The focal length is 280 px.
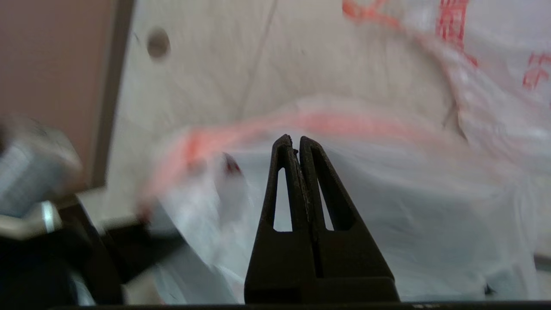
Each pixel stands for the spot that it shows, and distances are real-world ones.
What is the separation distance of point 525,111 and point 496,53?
0.206 feet

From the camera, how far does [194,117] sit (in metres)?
0.540

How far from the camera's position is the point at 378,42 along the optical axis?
39.1 cm

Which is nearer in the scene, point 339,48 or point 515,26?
point 515,26

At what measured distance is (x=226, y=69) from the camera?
0.497 m

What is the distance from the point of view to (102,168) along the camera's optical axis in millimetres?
662

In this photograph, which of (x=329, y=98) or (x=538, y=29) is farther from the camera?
(x=329, y=98)

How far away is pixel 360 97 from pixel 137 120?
1.531 feet

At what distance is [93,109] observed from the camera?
673 mm

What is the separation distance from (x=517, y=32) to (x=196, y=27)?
46.7 centimetres

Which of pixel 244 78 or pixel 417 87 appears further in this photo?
pixel 244 78

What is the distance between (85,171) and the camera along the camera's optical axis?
683 mm

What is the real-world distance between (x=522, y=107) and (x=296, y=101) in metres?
0.282

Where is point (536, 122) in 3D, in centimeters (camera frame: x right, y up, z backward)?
(24.9, 3.2, -26.1)

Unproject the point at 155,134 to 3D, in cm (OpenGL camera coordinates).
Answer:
(-25.4, 4.6, -58.6)

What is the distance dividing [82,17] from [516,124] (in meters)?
0.754

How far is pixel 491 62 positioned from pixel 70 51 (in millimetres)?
727

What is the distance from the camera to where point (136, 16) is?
57.0cm

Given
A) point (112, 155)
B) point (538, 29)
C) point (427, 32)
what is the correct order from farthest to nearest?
point (112, 155) → point (427, 32) → point (538, 29)

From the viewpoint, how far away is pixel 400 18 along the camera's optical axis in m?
0.351

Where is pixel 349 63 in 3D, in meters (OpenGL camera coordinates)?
(0.110, 0.137, -0.410)

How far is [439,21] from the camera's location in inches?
11.48

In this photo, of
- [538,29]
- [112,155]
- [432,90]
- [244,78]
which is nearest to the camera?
[538,29]
